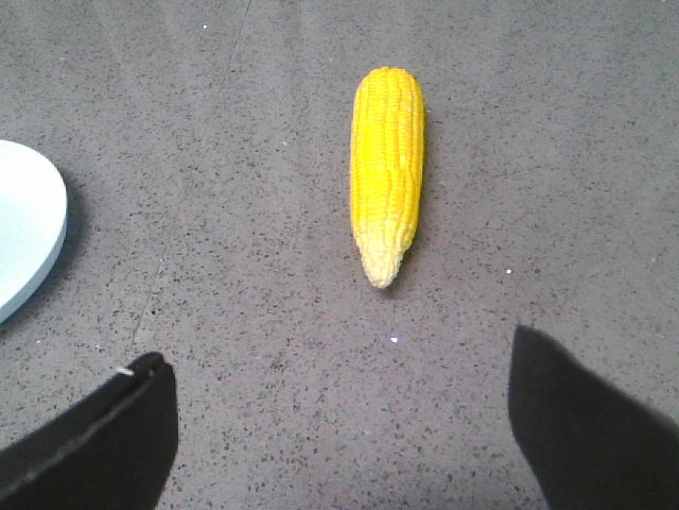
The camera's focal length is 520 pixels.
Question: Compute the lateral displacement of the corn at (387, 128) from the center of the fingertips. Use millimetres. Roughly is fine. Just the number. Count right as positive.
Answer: 29

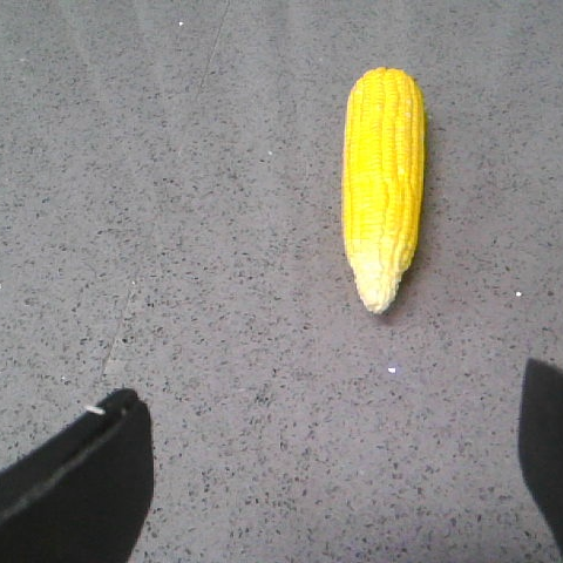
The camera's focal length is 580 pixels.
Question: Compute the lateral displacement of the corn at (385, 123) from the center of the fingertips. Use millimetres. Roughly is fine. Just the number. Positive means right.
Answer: 29

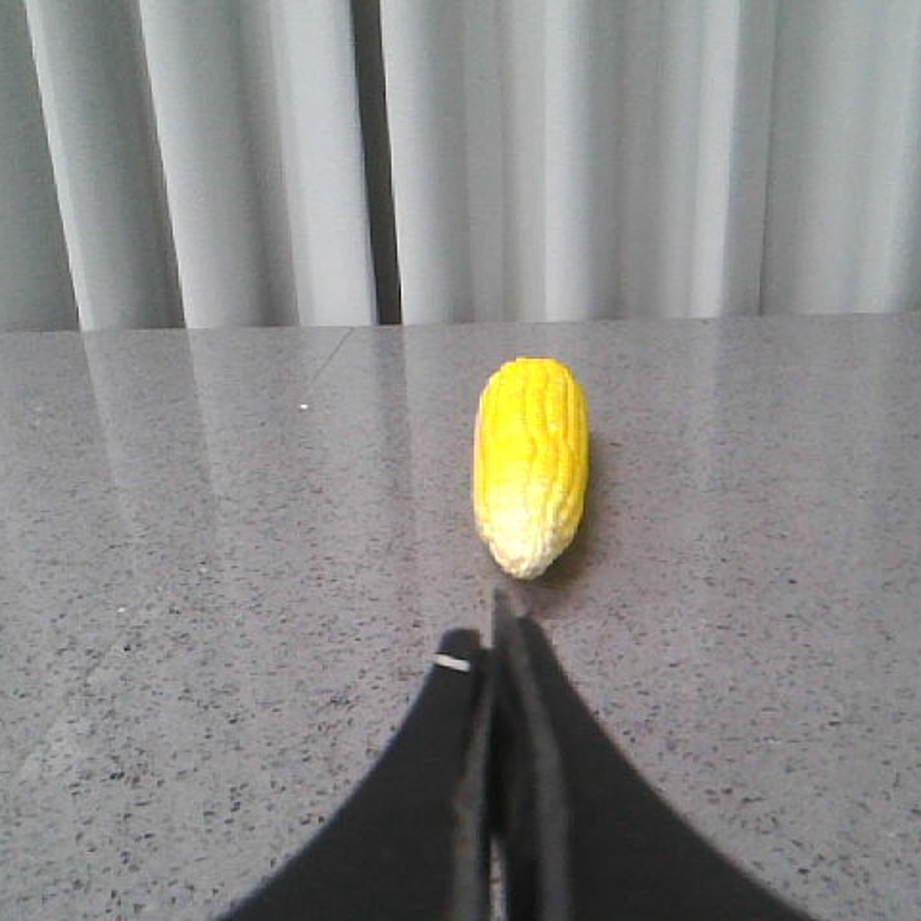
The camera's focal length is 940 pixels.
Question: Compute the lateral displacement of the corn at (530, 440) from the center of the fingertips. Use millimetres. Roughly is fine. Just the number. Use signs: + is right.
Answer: 15

